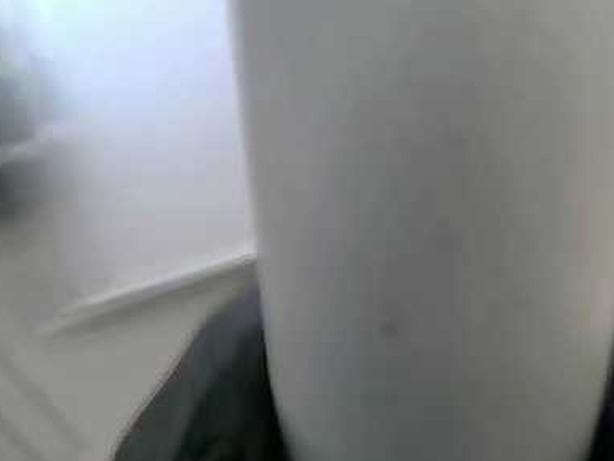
Looking at this photo, what's the depth of the leg at (442, 244)? In cm, please. Leave out the unit.
Answer:
5.3
the camera and the spot at pixel (192, 380) more than 10 cm apart? Answer yes or no.
Answer:
No.
What distance separates the spot at pixel (334, 372) from the camera? In cm, please. Leave out the unit.
Answer:
6.0
How far does the camera sit from the spot at pixel (466, 284)? In cm, please. Leave out the unit.
Answer:
5.3
How far away does the spot at pixel (517, 341) sit from the point where this was shot? In cm, please. Leave out the unit.
Answer:
5.5
